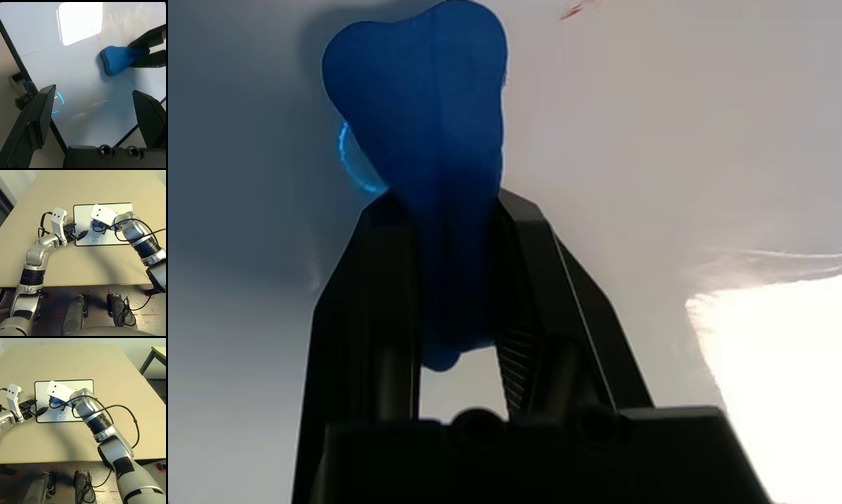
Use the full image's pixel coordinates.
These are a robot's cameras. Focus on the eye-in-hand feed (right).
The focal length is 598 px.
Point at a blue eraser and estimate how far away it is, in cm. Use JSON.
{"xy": [430, 105], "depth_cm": 12.7}
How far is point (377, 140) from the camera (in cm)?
12.6
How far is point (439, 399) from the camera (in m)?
0.165
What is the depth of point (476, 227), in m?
0.128
